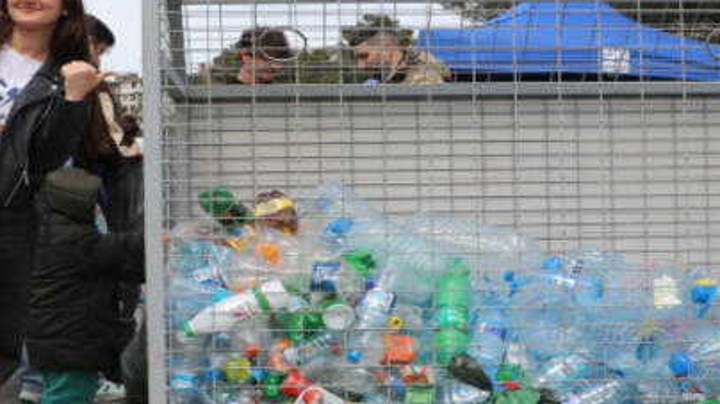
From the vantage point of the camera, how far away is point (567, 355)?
380 centimetres

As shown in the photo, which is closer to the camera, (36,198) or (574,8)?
(36,198)

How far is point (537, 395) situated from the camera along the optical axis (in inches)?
136

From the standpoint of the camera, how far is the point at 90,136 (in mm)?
4208

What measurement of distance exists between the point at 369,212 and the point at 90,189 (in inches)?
42.9

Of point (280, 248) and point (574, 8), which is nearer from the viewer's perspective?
point (280, 248)

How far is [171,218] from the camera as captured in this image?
3719 millimetres

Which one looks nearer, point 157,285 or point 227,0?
point 157,285

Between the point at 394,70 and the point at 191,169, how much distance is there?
0.91 m

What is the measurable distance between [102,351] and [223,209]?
81cm

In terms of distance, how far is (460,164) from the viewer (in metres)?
4.86

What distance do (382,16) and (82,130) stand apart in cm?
116

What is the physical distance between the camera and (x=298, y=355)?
11.9ft

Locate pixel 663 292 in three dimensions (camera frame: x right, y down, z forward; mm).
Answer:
(1080, 322, 3921)

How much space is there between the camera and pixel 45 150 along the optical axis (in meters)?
3.65

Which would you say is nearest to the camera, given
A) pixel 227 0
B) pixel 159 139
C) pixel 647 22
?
pixel 159 139

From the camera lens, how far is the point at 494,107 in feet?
16.1

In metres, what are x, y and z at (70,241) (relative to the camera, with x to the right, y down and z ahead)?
(-1.13, 0.15, 4.18)

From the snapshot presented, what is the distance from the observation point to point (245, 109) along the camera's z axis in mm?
4581

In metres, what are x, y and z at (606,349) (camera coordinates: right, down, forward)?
(0.86, 0.51, 3.83)

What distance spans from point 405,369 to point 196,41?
4.45 feet

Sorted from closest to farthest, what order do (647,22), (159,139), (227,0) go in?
(159,139), (227,0), (647,22)

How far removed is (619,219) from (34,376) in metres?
3.02
